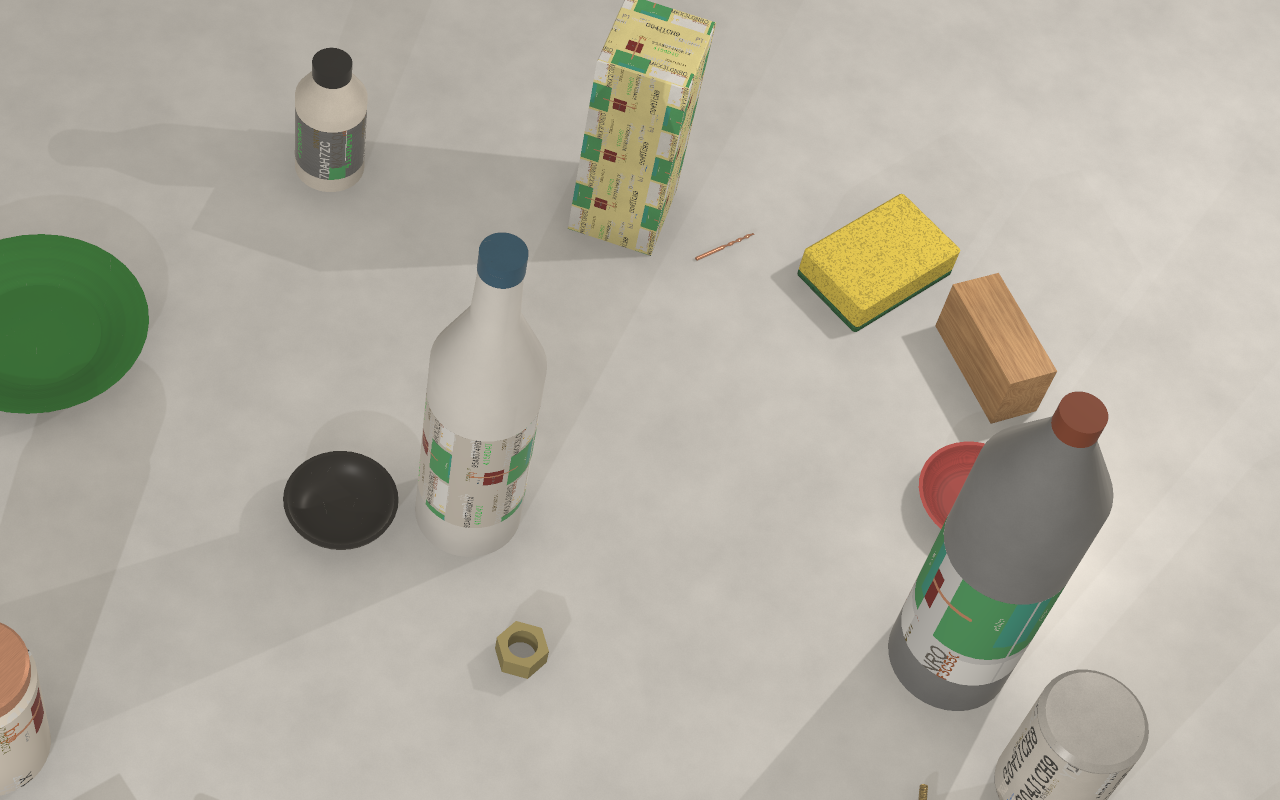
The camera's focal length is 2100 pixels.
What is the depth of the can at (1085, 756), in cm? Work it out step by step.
True span ≈ 7.2 cm
Opposite edges: (1025, 717), (1121, 780)
Span in pixels = sqrt((1121 - 1025)^2 + (780 - 717)^2) = 115 px
Distance = focal length * true span / span in pixels = 2100 * 7.2 / 115 = 131.5 cm
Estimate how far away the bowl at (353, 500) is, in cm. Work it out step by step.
True span ≈ 8.0 cm
Opposite edges: (283, 500), (398, 500)
Span in pixels = 398 - 283 = 115 px
Distance = focal length * true span / span in pixels = 2100 * 8.0 / 115 = 146.1 cm
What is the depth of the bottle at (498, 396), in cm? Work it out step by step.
True span ≈ 7.4 cm
Opposite edges: (427, 385), (540, 403)
Span in pixels = sqrt((540 - 427)^2 + (403 - 385)^2) = 114 px
Distance = focal length * true span / span in pixels = 2100 * 7.4 / 114 = 136.3 cm
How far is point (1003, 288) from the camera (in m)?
1.626
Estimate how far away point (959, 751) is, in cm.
145.6
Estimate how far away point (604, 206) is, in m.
1.635
